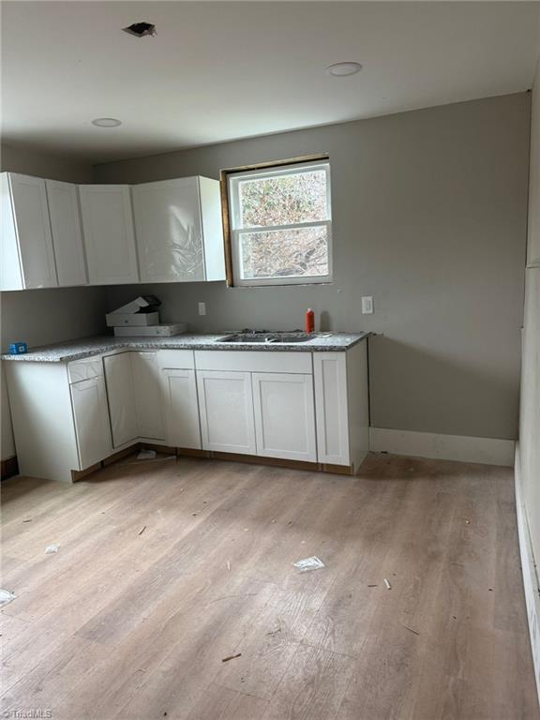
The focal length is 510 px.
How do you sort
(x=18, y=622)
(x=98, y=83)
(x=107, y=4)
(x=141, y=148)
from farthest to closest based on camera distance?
(x=141, y=148)
(x=98, y=83)
(x=18, y=622)
(x=107, y=4)

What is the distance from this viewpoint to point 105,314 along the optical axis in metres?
4.68

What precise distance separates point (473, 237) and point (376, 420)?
1435mm

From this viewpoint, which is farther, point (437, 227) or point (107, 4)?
point (437, 227)

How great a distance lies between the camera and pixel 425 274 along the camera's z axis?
3.45 meters

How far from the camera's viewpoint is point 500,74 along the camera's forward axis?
2.71m

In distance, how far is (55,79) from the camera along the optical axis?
246 cm

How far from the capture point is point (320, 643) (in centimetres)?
191

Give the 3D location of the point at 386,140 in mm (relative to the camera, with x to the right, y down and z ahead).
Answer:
(790, -1487, 3430)

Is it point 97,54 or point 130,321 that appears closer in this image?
point 97,54

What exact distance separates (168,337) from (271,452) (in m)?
1.28

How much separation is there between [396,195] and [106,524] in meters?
2.80

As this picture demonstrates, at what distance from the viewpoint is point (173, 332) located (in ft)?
13.7

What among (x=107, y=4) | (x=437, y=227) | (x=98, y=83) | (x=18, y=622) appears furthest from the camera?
(x=437, y=227)

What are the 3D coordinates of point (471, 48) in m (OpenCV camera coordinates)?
(0.93, -1.45, 2.35)

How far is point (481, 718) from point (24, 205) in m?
3.70

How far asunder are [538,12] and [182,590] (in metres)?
2.85

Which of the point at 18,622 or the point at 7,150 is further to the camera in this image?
the point at 7,150

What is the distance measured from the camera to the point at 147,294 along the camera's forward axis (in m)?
4.49

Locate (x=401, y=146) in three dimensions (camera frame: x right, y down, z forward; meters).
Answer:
(0.88, -1.43, 3.39)

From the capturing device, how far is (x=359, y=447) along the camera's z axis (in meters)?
3.54

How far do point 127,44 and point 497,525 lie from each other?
2.88 metres

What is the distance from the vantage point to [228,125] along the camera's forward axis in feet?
11.3
